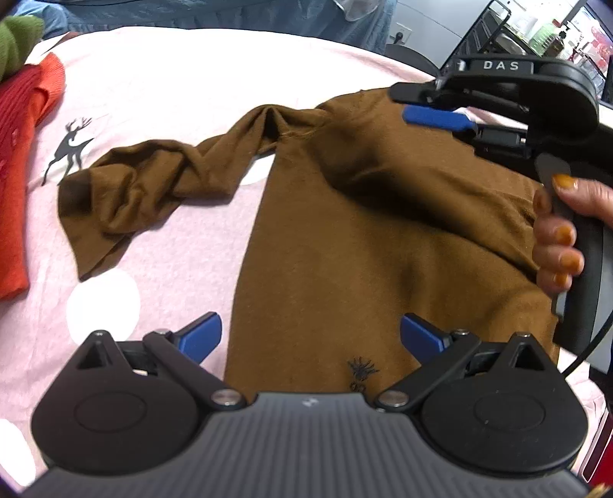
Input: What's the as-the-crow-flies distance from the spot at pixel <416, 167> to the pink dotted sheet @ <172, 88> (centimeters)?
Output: 30.5 centimeters
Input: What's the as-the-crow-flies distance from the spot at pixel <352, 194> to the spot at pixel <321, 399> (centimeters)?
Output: 23.6 centimeters
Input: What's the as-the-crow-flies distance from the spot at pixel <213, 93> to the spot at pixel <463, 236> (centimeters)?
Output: 33.3 centimeters
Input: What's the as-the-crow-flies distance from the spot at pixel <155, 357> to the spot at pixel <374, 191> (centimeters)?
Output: 24.7 centimeters
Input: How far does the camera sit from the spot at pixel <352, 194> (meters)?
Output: 0.276 meters
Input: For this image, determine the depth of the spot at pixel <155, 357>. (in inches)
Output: 3.0 inches
